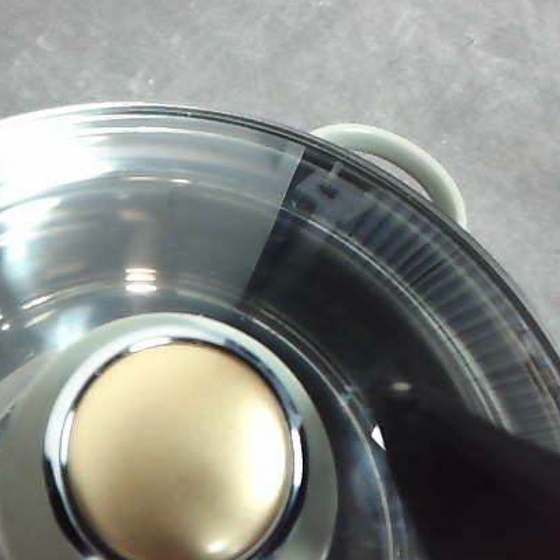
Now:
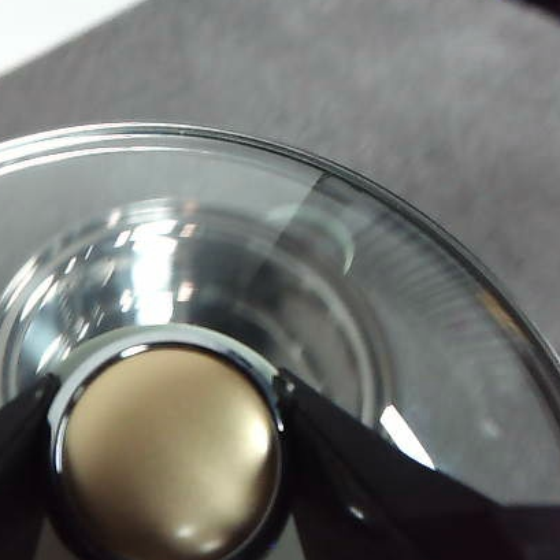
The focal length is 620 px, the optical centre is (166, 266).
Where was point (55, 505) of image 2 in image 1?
on the gripper
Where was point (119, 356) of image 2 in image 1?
moved
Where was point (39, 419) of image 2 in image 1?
on the gripper
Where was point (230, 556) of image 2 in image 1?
moved
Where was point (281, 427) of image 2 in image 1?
on the gripper
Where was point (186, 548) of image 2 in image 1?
moved
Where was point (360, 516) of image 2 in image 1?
on the gripper
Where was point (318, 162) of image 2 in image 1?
moved
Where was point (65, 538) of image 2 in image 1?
on the gripper
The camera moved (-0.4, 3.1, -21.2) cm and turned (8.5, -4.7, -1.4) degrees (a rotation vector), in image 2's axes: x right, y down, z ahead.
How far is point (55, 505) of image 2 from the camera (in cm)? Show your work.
Same point in image 1: it moves with the camera, so can't triangulate
Depth ~ 10.3 cm
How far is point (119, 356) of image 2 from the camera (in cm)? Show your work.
Same point in image 1: it moved, so can't triangulate
Depth ~ 11.1 cm
